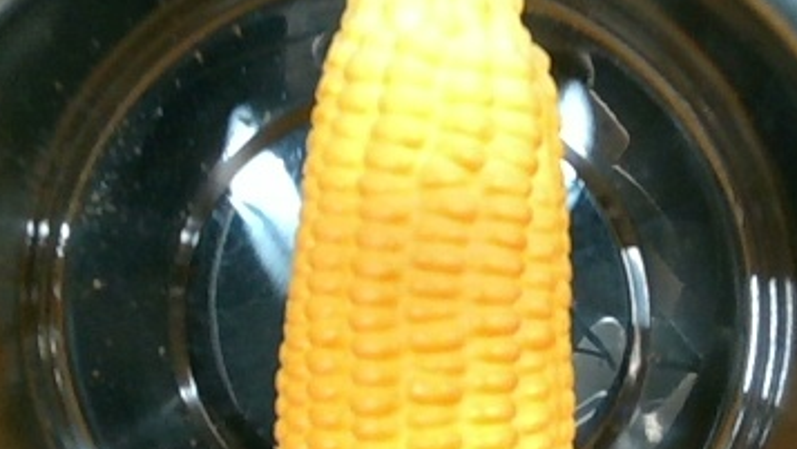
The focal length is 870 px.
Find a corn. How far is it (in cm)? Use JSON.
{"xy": [427, 367], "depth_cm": 12.4}
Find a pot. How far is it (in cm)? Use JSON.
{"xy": [45, 61], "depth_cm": 19.8}
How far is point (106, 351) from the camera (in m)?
0.239
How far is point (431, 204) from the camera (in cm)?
12.2
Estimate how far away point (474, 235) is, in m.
0.123
